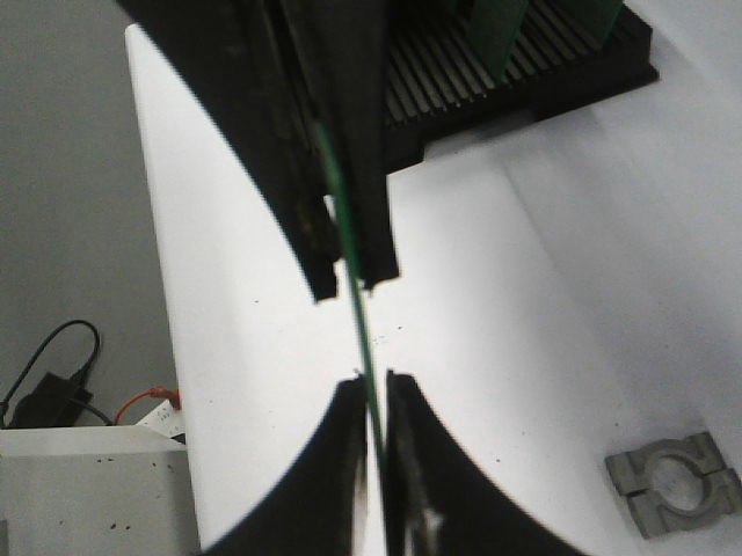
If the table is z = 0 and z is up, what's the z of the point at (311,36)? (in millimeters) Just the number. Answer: 264
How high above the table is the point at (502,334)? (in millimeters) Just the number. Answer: 0
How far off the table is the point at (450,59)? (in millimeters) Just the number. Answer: 31
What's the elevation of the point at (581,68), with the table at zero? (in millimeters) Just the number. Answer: 29
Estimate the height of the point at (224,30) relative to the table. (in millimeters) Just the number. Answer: 264
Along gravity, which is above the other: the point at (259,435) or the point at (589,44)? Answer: point at (589,44)
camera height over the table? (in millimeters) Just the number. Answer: 321
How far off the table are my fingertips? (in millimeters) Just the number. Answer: 205
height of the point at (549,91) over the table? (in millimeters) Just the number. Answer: 19
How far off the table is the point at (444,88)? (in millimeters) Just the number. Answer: 33
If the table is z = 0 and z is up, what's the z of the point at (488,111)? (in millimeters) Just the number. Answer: 20
